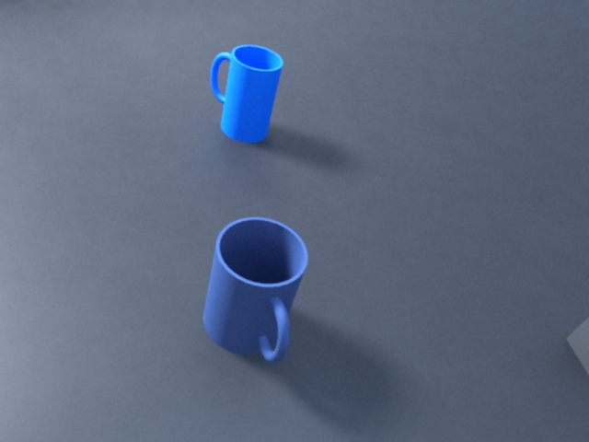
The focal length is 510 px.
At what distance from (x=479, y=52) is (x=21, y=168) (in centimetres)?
103.6

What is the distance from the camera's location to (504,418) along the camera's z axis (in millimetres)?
503

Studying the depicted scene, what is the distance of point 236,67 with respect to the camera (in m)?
0.669

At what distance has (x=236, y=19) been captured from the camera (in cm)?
103.2

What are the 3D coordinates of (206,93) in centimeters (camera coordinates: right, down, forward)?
(-14.0, -20.3, 80.7)

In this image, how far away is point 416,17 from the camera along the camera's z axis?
1.284 m

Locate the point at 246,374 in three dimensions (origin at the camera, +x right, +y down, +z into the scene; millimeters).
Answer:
(-45, 143, 474)

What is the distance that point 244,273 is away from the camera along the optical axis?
1.726 ft

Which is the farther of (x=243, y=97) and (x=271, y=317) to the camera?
(x=243, y=97)

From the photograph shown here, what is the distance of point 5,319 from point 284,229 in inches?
10.46

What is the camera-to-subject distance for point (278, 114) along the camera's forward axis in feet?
2.659

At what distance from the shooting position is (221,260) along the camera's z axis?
42.8 centimetres

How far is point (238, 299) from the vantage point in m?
0.434

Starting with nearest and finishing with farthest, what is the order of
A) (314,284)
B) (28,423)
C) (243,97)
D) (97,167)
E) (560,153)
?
(28,423) → (314,284) → (97,167) → (243,97) → (560,153)

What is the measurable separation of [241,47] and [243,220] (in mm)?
331

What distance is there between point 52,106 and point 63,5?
0.322 metres

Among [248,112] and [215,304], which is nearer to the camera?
[215,304]
